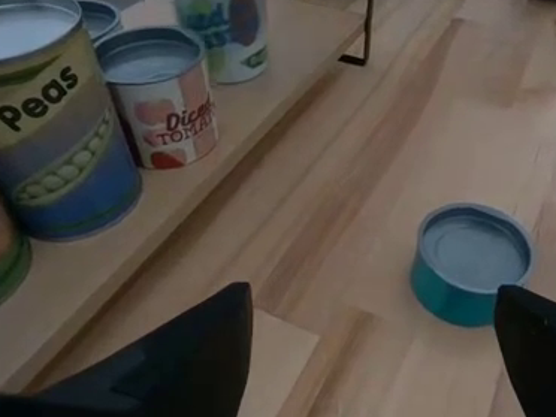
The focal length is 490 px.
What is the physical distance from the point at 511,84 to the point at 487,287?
26.4 centimetres

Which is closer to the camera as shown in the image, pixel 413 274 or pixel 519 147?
pixel 413 274

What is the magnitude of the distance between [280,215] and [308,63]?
0.135m

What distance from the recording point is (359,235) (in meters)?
0.316

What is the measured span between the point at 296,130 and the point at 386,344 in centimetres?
20.1

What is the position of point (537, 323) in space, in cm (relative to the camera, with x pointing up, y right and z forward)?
(-2.1, 4.8, 8.3)

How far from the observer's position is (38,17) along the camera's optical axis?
9.33 inches

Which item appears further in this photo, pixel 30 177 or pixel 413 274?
pixel 413 274

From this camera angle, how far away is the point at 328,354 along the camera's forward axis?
258 mm

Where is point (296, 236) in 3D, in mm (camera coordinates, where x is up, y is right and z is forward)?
(-19, 13, 319)

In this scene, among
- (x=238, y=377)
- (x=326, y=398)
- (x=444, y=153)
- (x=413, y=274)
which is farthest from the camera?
(x=444, y=153)

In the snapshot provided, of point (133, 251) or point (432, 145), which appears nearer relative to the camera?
point (133, 251)

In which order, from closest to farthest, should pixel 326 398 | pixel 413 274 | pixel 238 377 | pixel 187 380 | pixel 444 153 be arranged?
1. pixel 187 380
2. pixel 238 377
3. pixel 326 398
4. pixel 413 274
5. pixel 444 153

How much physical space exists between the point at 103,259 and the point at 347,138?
21.0cm

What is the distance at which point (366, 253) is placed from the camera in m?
0.306

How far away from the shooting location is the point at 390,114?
409mm

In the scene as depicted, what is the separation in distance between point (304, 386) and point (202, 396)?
18.4 cm

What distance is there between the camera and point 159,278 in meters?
0.303

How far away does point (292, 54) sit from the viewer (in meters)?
0.399

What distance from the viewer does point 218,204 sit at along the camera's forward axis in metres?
0.344

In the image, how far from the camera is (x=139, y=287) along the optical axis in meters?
0.299

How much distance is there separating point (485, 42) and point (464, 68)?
61mm

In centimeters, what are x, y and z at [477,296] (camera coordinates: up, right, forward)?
(-4.7, 10.6, 24.4)
